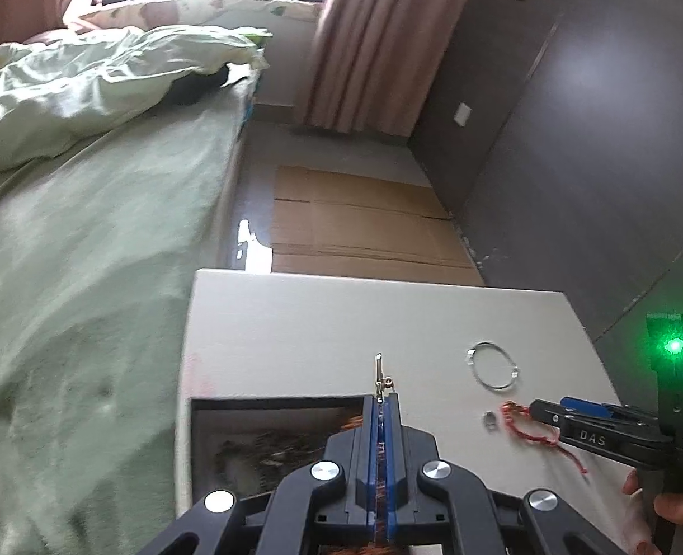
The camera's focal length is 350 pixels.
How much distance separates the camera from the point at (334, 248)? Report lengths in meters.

1.046 m or so.

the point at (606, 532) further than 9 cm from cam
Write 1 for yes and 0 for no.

1

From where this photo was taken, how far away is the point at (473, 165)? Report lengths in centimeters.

118.6 cm or so.

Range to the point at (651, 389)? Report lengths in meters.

Roughly 0.469 m.

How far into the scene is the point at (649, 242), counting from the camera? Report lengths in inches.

The point at (649, 242) sits about 20.1 in away.

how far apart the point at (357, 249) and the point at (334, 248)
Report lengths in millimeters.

Roughly 73 mm in a straight line.

